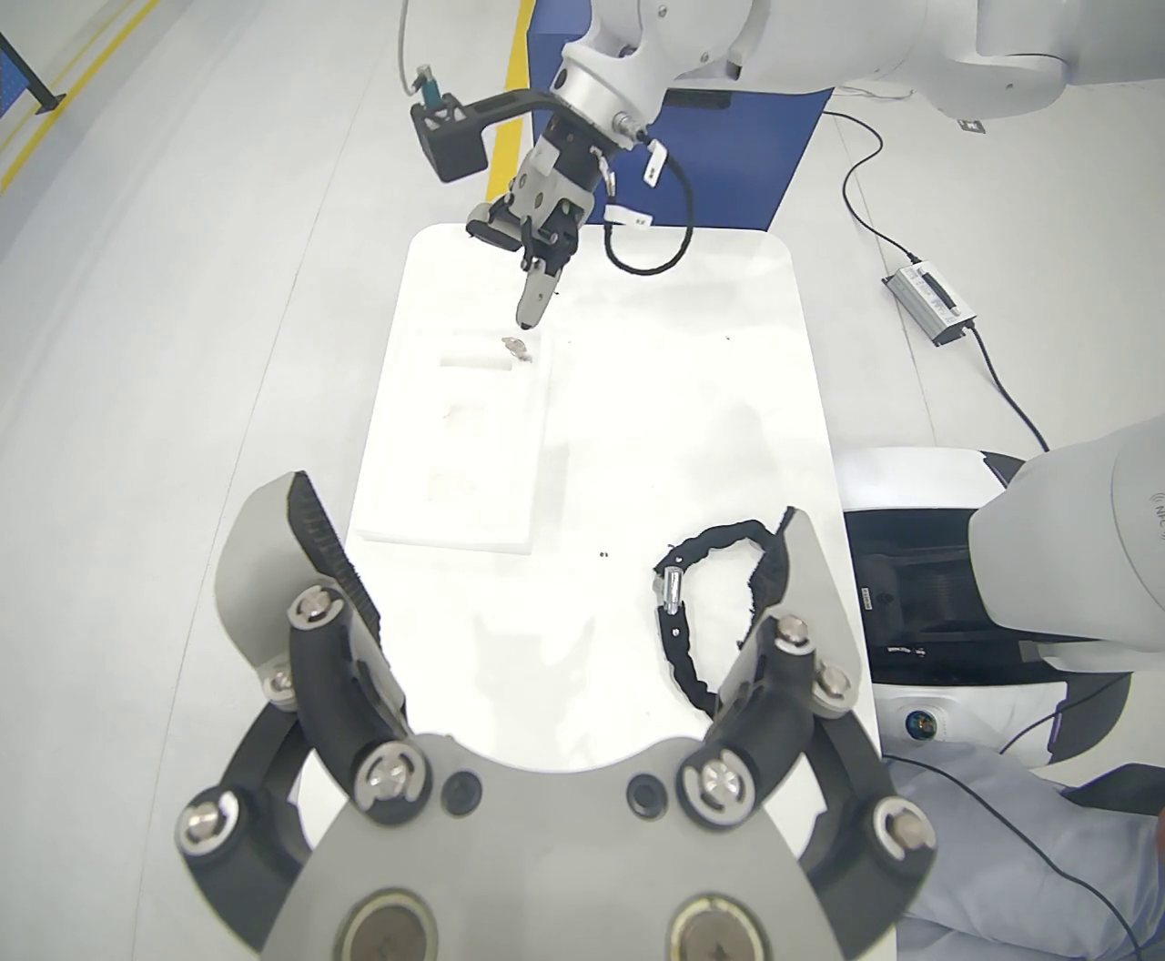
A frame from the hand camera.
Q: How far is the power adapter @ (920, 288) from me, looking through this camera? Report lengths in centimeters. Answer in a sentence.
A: The camera sees the power adapter @ (920, 288) at a depth of 132.9 centimeters.
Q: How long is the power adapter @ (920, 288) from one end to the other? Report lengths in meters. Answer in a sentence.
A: The true length of the power adapter @ (920, 288), not its pixel size, is 0.285 meters.
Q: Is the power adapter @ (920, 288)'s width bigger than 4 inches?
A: Yes.
